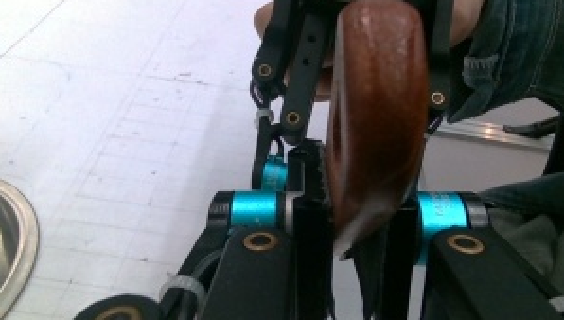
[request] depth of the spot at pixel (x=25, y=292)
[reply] Approx. 9.0 inches
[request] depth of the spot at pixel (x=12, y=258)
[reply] Approx. 9.4 inches
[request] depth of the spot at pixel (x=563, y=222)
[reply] Approx. 14.6 inches
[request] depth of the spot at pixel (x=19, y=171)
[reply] Approx. 11.2 inches
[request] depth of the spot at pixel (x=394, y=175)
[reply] Approx. 2.3 inches
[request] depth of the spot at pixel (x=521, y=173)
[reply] Approx. 47.2 inches
